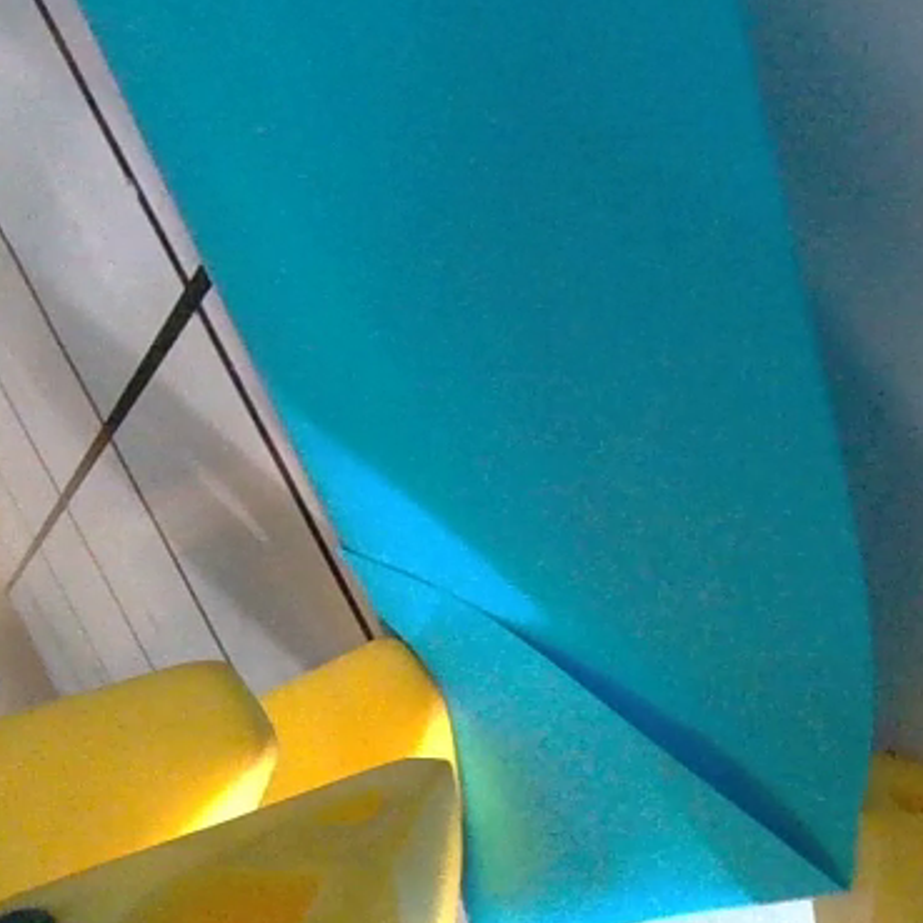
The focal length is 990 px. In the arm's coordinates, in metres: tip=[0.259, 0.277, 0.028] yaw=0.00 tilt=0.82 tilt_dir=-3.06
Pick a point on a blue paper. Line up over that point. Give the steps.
Blue paper: at (433, 73)
Where the gripper would land: (687, 759)
Gap right in the image ≈ -0.027 m
Gap up in the image ≈ 0.062 m
Image right, in the arm's axes = (cos(yaw), sin(yaw)) = (cos(0.00), sin(0.00)) = (1.000, 0.000)
Image up, in the arm's axes = (-sin(yaw), cos(yaw)) = (0.000, 1.000)
Move = gap right × image right + gap up × image up = -0.027 × (1.000, 0.000) + 0.062 × (0.000, 1.000) = (-0.027, 0.062) m
Target = tip + move = (0.259, 0.277) + (-0.027, 0.062) = (0.232, 0.339) m
Length of the move = √((-0.027)² + 0.062²) = 0.068 m
Already lined up (within 0.02 m)? 0.068 ≥ 0.02, so no
